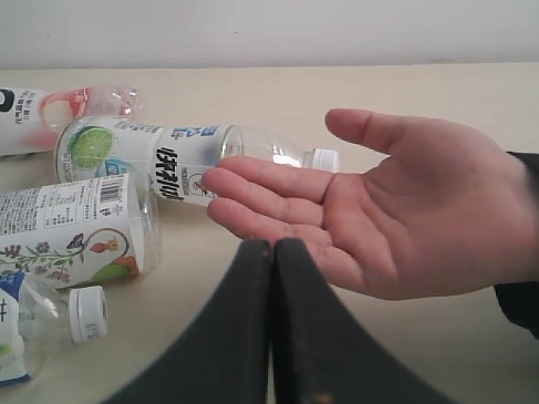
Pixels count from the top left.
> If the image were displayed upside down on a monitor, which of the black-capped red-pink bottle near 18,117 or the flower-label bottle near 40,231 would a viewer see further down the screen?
the black-capped red-pink bottle
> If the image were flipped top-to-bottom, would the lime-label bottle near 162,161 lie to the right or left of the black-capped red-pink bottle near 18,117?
right
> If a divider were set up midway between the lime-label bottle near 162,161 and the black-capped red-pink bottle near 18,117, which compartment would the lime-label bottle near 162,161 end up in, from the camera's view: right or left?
right
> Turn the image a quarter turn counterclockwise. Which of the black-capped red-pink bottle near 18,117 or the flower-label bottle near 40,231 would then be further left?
the black-capped red-pink bottle
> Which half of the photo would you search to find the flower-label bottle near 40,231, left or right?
left
